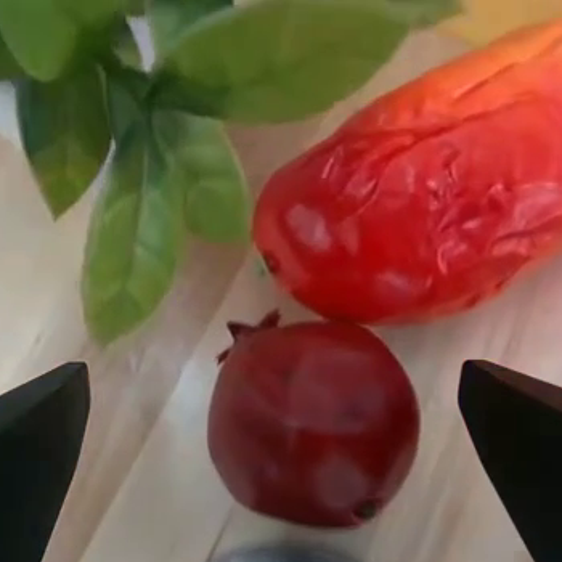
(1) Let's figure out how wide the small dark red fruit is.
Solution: About 4.5 centimetres
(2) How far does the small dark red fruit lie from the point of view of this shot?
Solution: About 10.4 centimetres
